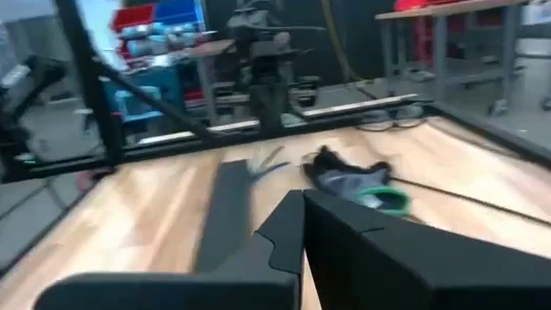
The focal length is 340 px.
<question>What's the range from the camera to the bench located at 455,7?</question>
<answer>approximately 111.2 inches</answer>
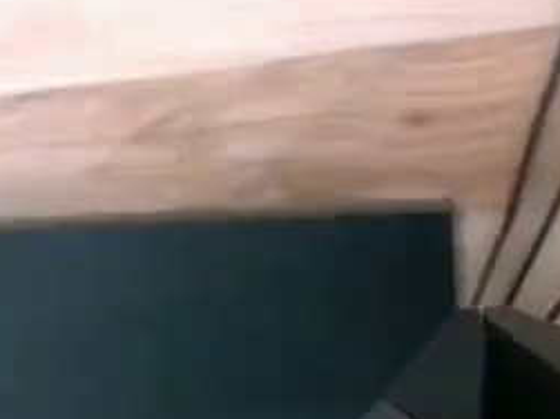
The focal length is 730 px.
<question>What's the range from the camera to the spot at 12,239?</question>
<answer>approximately 6.9 inches</answer>
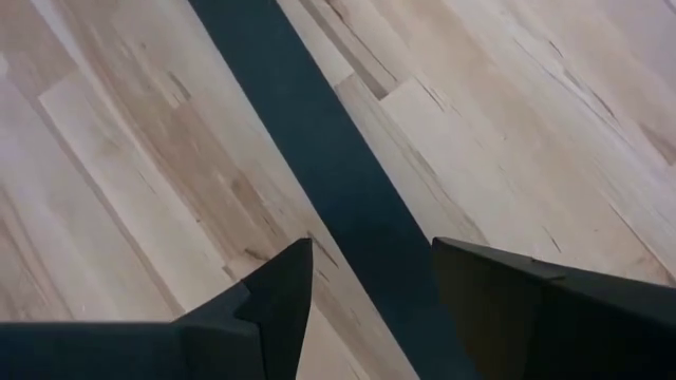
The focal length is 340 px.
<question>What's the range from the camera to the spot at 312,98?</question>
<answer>approximately 10.7 inches</answer>
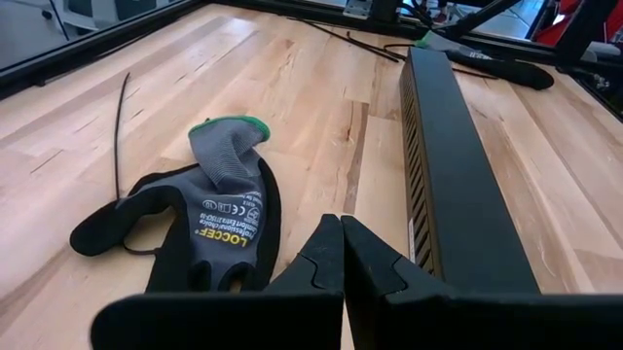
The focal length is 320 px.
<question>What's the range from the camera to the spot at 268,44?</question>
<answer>approximately 20.2 inches</answer>
